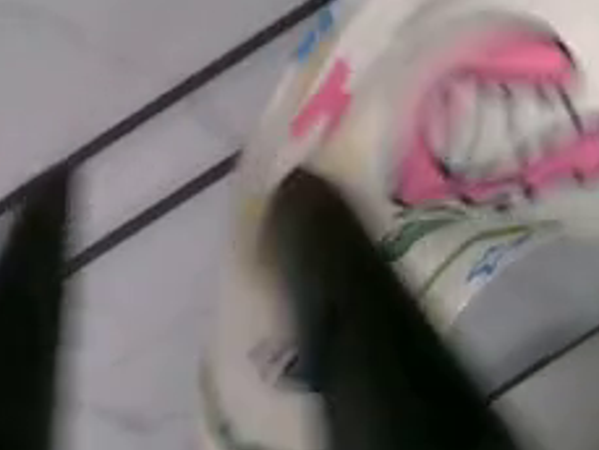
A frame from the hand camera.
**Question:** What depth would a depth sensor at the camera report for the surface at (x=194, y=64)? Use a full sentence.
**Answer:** Looking through the camera, the surface at (x=194, y=64) is about 1.26 metres away.

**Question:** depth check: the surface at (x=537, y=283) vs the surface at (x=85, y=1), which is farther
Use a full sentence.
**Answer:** As for the surface at (x=537, y=283) and the surface at (x=85, y=1), the farther away is the surface at (x=85, y=1).

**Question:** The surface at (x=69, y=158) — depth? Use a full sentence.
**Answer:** In camera coordinates, the surface at (x=69, y=158) has a depth of 1.22 metres.

